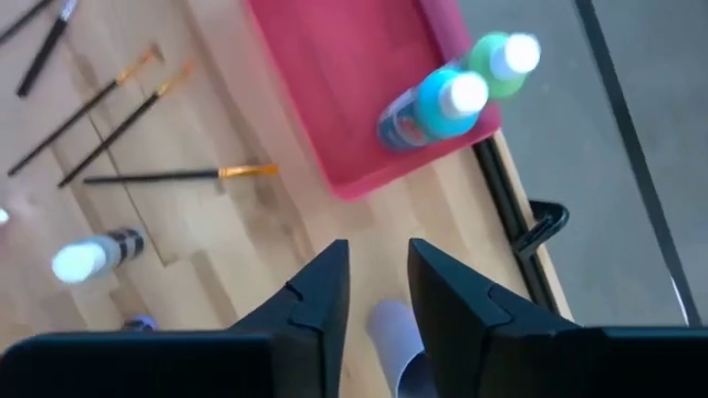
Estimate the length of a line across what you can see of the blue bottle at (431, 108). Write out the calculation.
Real size ≈ 4.6 cm
Edge pixels: (416, 88), (452, 137)
Apparent size = √((452 - 416)² + (137 - 88)²) = 61 px
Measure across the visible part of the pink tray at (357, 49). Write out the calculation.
Real size ≈ 19.0 cm
Edge pixels: (293, 103), (465, 28)
Apparent size = √((465 - 293)² + (103 - 28)²) = 188 px
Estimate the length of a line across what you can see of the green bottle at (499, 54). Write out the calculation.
Real size ≈ 4.6 cm
Edge pixels: (483, 38), (525, 80)
Apparent size = √((525 - 483)² + (80 - 38)²) = 59 px
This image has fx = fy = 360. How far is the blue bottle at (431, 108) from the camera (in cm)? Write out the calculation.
Depth = focal length · real size / apparent size = 360 · 4.6 / 61 = 27.1 cm
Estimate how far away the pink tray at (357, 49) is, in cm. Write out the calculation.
Depth = focal length · real size / apparent size = 360 · 19.0 / 188 = 36.4 cm
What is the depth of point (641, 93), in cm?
146.6
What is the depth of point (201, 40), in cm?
36.2
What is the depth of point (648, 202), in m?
1.487
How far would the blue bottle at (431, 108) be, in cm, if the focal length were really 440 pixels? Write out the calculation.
Depth = focal length · real size / apparent size = 440 · 4.6 / 61 = 33.2 cm
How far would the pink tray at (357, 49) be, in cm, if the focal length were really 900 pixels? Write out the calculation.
Depth = focal length · real size / apparent size = 900 · 19.0 / 188 = 91.0 cm
